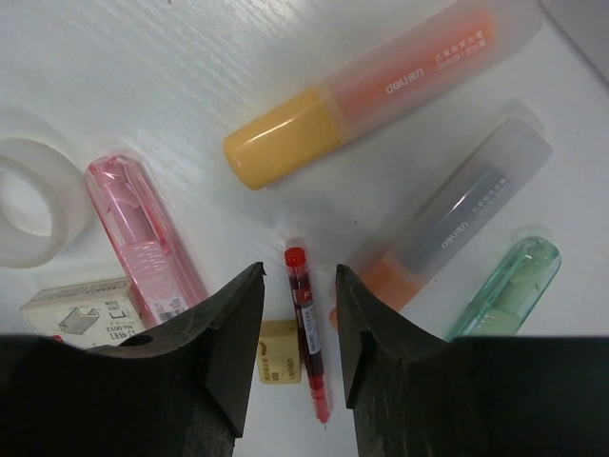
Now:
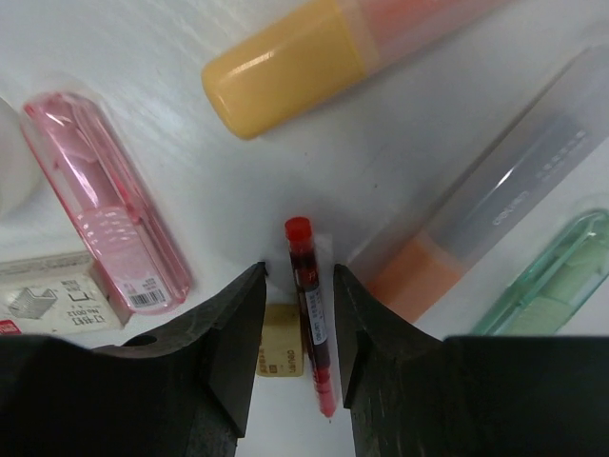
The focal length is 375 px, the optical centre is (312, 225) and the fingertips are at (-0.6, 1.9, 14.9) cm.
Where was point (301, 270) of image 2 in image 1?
[298, 290]
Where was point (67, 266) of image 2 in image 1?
[108, 289]
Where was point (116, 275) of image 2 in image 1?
[149, 296]
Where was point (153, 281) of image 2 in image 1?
[178, 301]
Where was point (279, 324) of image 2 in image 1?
[279, 336]
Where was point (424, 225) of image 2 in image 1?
[390, 247]
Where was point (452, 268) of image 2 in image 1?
[411, 282]
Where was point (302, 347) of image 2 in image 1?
[299, 356]
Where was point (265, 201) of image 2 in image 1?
[268, 235]
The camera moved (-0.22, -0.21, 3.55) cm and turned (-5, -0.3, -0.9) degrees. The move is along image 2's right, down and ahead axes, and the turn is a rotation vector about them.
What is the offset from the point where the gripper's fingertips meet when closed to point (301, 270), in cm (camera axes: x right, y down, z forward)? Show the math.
Match in image 1: (298, 290)
Lens distortion: small
Without the rotation = (298, 290) rotated by (5, 0.3, 0.9) degrees = (299, 256)
Disparity in y = 256 - 270 = -14 px
Pixels from centre = 256 - 225 = 31 px
Depth = (focal length * move down - pixels from centre * move ahead) / disparity = (375 * (-0.21) - 31 * 3.55) / (-14) = (-78.75 - 110.05) / (-14) = -188.8 / (-14) = 13.5 cm
Right of the camera = (x - centre x) * depth / focal length = (301 - 312) * 13.5 / 375 = -0.4 cm
Down from the camera = (y - centre y) * depth / focal length = (270 - 225) * 13.5 / 375 = 1.6 cm
From the fingertips = (right, down, depth) - fingertips = (-0.4, 1.6, 13.5) - (-0.6, 1.9, 14.9) = (0.2, -0.3, -1.4) cm
Between the fingers? maybe
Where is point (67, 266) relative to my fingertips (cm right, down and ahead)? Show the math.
Match in image 1: (108, 289)
Lens distortion: small
Without the rotation = (108, 289) rotated by (5, 0.3, 0.9) degrees = (112, 252)
Disparity in x = 112 - 67 = 45 px
Pixels from centre = 112 - 312 = -200 px
Depth = (focal length * move right - pixels from centre * move ahead) / disparity = (375 * (-0.22) - (-200) * 3.55) / 45 = (-82.5 - (-710)) / 45 = 627.5 / 45 = 13.9 cm
Right of the camera ~ -9.2 cm
Down from the camera ~ 1.5 cm
From the fingertips = (right, down, depth) - fingertips = (-9.2, 1.5, 13.9) - (-0.6, 1.9, 14.9) = (-8.6, -0.4, -1.0) cm
Between the fingers? no
